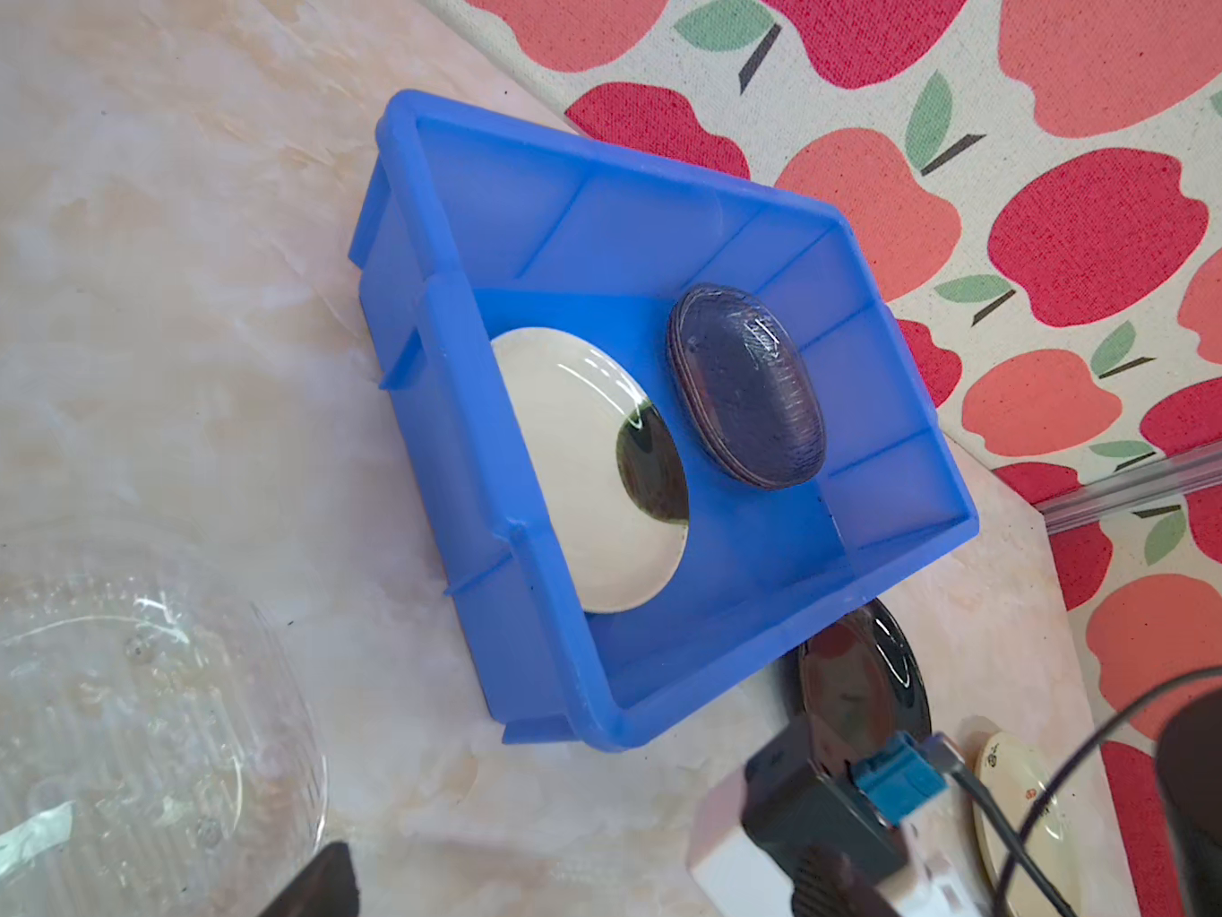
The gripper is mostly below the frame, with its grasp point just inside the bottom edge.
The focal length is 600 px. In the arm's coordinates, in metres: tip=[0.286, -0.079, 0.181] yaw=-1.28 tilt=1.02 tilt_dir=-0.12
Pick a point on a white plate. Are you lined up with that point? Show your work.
White plate: at (577, 395)
Where the gripper would land, going straight down: (323, 846)
Gap right in the image ≈ 0.102 m
Gap up in the image ≈ 0.218 m
Image right, in the arm's axes = (cos(yaw), sin(yaw)) = (cos(-1.28), sin(-1.28)) = (0.287, -0.958)
Image up, in the arm's axes = (-sin(yaw), cos(yaw)) = (0.958, 0.287)
Move = gap right × image right + gap up × image up = 0.102 × (0.287, -0.958) + 0.218 × (0.958, 0.287) = (0.238, -0.035) m
Goal = tip + move = (0.286, -0.079) + (0.238, -0.035) = (0.524, -0.114) m
Length of the move = √(0.238² + (-0.035)²) = 0.241 m
Lined up (within 0.02 m)? 0.241 ≥ 0.02, so no
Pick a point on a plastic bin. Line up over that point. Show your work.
Plastic bin: at (523, 224)
Where the gripper would land, going straight down: (323, 846)
Gap right in the image ≈ 0.041 m
Gap up in the image ≈ 0.267 m
Image right, in the arm's axes = (cos(yaw), sin(yaw)) = (cos(-1.28), sin(-1.28)) = (0.287, -0.958)
Image up, in the arm's axes = (-sin(yaw), cos(yaw)) = (0.958, 0.287)
Move = gap right × image right + gap up × image up = 0.041 × (0.287, -0.958) + 0.267 × (0.958, 0.287) = (0.268, 0.037) m
Goal = tip + move = (0.286, -0.079) + (0.268, 0.037) = (0.554, -0.042) m
Length of the move = √(0.268² + 0.037²) = 0.271 m
Lined up to begin with (within 0.02 m)? 0.271 ≥ 0.02, so no
